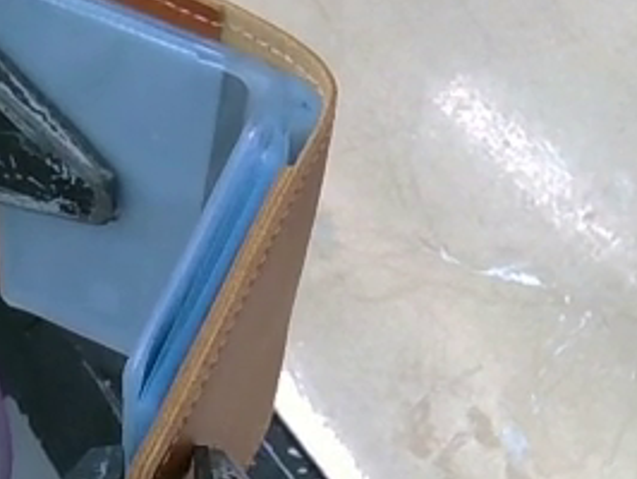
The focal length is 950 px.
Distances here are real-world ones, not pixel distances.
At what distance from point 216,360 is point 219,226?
0.93 inches

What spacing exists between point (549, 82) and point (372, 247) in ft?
0.333

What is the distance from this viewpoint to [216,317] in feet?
0.471

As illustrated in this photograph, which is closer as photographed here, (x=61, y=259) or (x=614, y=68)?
(x=61, y=259)

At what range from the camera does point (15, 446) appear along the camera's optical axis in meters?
0.478

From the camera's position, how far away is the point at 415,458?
16.03 inches

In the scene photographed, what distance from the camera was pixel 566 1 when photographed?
0.440m

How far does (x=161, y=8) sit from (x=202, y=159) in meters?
0.029

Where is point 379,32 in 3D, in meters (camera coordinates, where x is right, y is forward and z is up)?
(0.027, 0.471, 0.097)

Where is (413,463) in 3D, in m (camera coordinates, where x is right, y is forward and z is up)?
(0.040, 0.407, -0.096)

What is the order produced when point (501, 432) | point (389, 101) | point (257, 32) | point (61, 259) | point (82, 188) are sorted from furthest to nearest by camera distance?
point (389, 101), point (501, 432), point (61, 259), point (82, 188), point (257, 32)

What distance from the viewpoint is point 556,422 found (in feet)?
1.283

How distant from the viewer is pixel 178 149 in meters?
0.182

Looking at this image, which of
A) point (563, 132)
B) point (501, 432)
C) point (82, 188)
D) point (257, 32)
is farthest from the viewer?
point (563, 132)

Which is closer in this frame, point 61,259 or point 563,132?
point 61,259

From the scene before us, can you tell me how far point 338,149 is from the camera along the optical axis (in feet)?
1.515

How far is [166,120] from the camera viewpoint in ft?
0.588

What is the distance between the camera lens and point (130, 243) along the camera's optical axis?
0.201 m

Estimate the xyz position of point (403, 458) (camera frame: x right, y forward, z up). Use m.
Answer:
(0.036, 0.409, -0.095)

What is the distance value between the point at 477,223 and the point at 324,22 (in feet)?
0.435

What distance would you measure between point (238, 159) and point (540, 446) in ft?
0.889

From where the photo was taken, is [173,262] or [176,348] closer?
[176,348]

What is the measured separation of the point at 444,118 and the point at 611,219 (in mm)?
87
